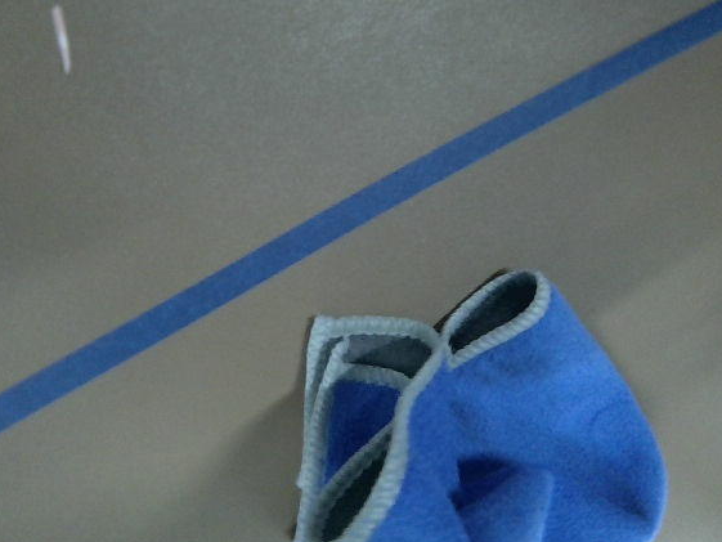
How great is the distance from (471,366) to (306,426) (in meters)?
0.059

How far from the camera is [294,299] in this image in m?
0.186

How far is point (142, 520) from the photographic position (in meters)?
0.189

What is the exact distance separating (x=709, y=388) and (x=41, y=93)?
27.8 centimetres

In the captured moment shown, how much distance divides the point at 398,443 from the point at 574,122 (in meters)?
0.124

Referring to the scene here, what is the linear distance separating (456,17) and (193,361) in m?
0.130

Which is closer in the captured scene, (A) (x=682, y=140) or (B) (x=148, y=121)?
(B) (x=148, y=121)

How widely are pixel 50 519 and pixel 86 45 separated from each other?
13.8cm

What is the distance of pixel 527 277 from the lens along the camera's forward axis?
20.2cm

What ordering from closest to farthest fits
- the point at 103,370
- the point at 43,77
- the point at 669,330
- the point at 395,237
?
1. the point at 43,77
2. the point at 103,370
3. the point at 395,237
4. the point at 669,330

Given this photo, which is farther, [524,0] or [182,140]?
[524,0]

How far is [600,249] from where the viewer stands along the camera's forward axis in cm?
22.2

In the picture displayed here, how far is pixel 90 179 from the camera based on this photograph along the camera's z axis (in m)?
0.156

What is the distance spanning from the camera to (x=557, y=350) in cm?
20.5

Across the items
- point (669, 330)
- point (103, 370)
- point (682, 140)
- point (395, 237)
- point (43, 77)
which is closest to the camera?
point (43, 77)

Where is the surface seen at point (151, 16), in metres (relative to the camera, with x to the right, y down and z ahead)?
(-0.053, -0.065, 0.151)

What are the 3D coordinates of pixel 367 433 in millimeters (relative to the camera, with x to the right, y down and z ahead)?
(2, 54, 196)

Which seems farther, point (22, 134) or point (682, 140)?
point (682, 140)

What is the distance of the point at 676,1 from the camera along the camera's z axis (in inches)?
8.03

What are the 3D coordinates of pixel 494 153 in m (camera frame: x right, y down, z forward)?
(0.044, -0.038, 0.196)

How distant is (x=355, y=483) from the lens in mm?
174

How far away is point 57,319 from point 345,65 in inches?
4.27

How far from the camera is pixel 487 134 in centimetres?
19.3
